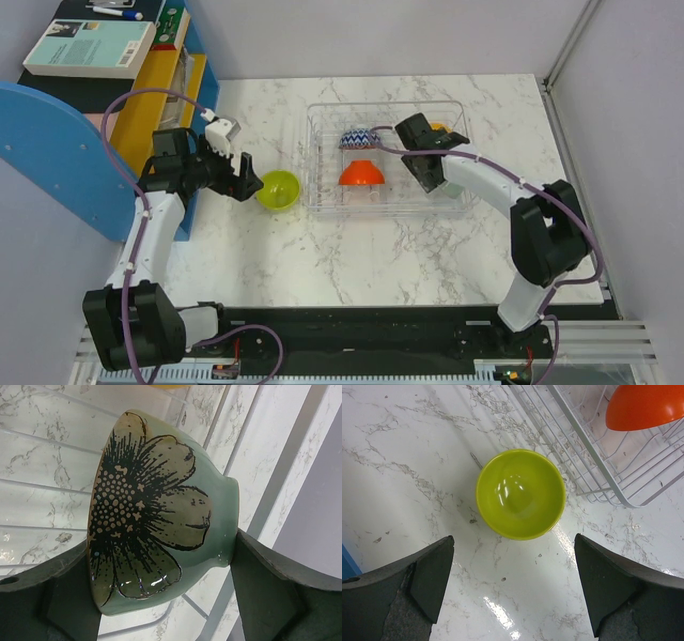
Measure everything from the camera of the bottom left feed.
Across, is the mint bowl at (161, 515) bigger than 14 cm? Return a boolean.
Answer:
false
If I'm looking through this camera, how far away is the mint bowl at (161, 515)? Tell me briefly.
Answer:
10.7 cm.
